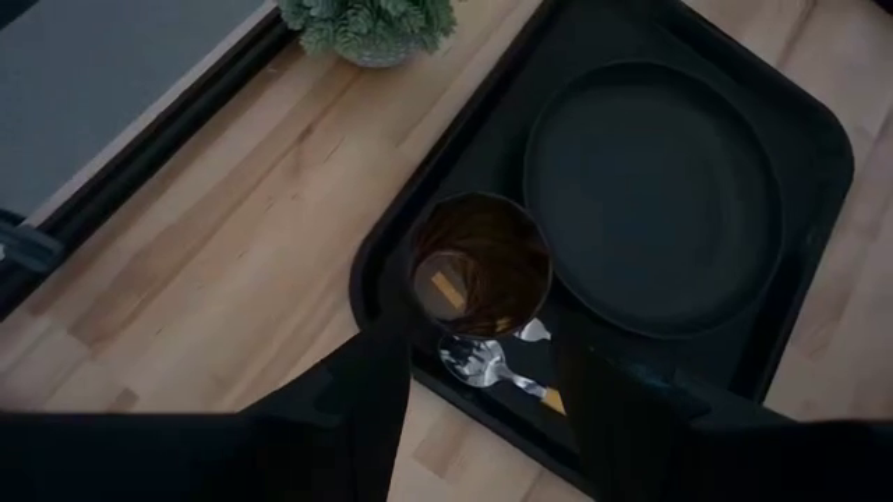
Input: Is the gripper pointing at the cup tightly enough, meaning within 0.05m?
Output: no
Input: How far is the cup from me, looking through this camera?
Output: Depth: 0.366m.
